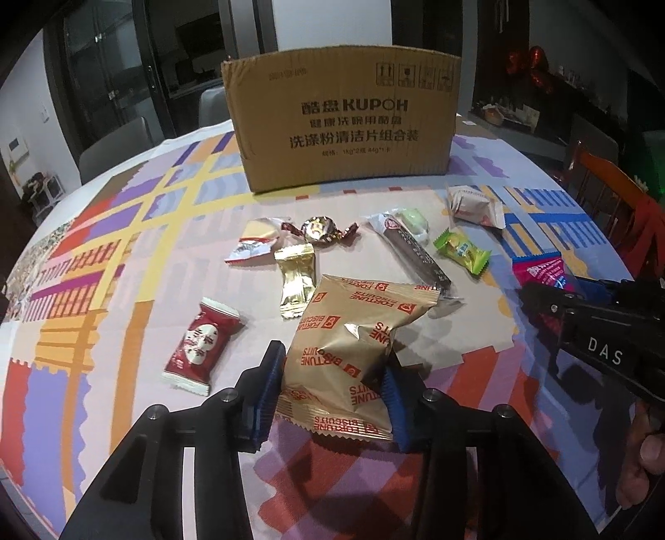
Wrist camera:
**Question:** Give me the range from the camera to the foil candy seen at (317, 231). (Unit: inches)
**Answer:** Estimated at 7.8 inches.

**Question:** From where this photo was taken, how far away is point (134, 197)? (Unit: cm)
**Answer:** Depth: 32.8 centimeters.

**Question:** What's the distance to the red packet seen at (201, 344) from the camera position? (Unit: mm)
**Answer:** That's 138 millimeters.

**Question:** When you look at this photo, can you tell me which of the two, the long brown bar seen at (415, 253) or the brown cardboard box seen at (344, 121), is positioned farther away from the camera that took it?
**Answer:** My answer is the brown cardboard box.

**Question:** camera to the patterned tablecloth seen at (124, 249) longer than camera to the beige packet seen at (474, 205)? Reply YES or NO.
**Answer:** YES

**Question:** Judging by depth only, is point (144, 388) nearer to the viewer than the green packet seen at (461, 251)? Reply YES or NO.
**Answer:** YES

